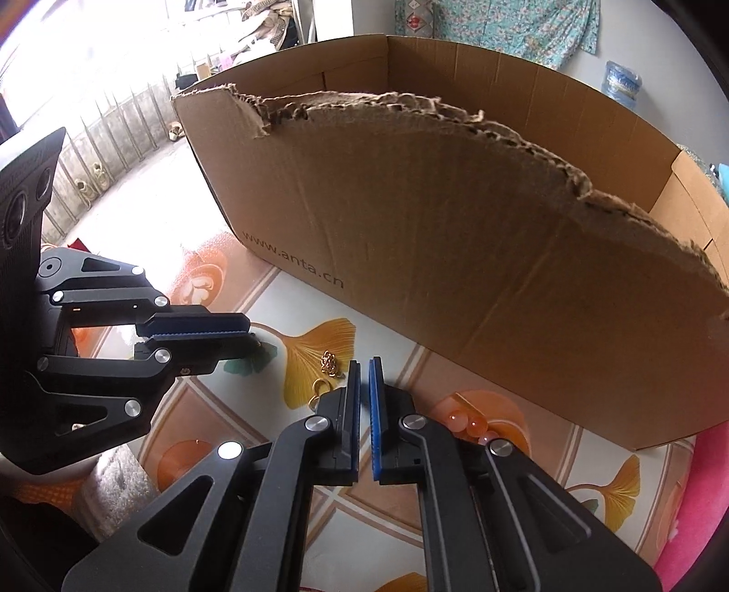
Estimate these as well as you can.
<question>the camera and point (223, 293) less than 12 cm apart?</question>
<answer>no</answer>
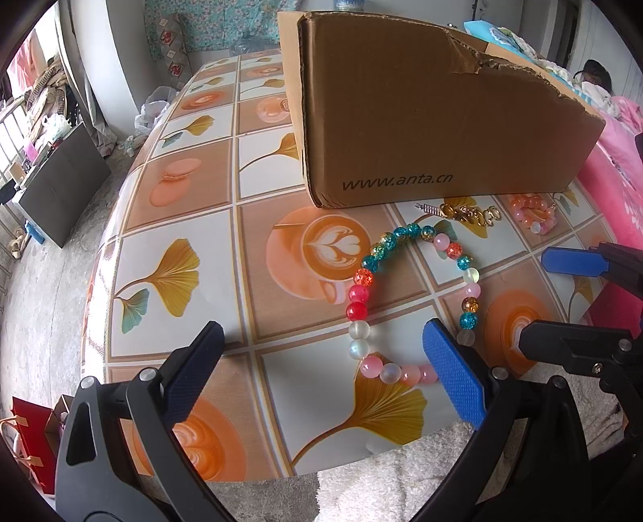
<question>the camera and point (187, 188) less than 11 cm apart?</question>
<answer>no</answer>
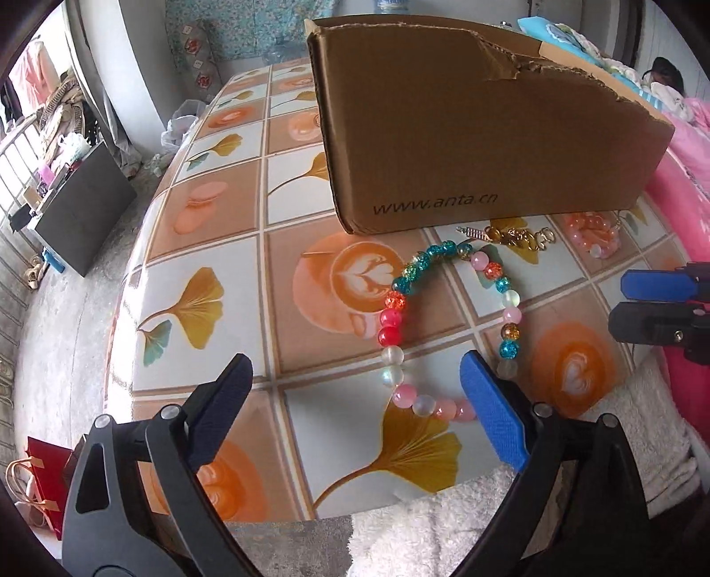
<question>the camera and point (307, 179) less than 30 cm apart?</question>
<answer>yes</answer>
